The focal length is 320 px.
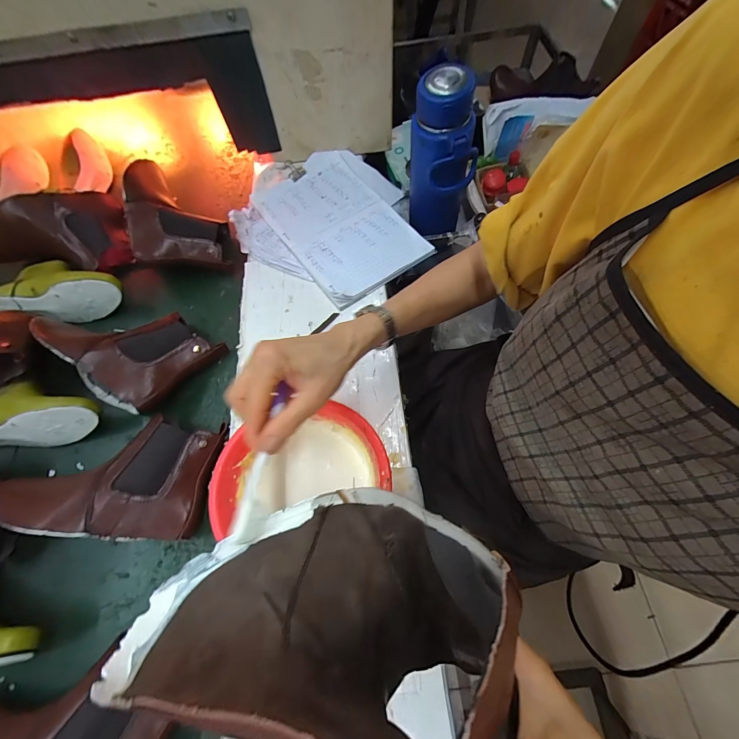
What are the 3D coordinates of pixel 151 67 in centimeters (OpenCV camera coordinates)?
(-34.5, -48.0, 50.6)

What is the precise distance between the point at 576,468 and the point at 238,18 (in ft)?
2.38

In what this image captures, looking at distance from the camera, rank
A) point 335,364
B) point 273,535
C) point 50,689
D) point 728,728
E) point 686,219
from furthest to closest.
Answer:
1. point 728,728
2. point 50,689
3. point 335,364
4. point 273,535
5. point 686,219

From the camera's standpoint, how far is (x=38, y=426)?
1.438ft

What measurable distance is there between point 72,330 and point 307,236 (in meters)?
0.39

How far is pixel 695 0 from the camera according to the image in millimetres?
1301

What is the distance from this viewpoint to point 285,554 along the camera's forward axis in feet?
0.76

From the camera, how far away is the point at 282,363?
0.27 m

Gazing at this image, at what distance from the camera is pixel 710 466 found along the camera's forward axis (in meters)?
0.17

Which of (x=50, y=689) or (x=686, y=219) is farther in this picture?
(x=50, y=689)

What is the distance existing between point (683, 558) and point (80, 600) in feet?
2.07

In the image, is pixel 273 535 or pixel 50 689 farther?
pixel 50 689

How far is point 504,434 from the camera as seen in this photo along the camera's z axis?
315 millimetres

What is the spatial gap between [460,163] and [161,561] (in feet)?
2.37

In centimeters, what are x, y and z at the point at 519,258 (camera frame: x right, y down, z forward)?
(14.7, -10.9, 31.3)

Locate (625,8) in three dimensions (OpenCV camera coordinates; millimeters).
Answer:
(1172, -1656, 1461)

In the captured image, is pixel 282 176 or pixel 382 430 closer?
pixel 382 430

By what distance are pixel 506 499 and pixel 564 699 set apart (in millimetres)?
195

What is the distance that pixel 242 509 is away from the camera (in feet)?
0.81

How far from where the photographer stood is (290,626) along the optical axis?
7.95 inches

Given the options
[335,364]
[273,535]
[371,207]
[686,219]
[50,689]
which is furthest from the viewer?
[371,207]

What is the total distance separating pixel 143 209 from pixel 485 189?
0.62 m

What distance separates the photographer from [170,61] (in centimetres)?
50.0
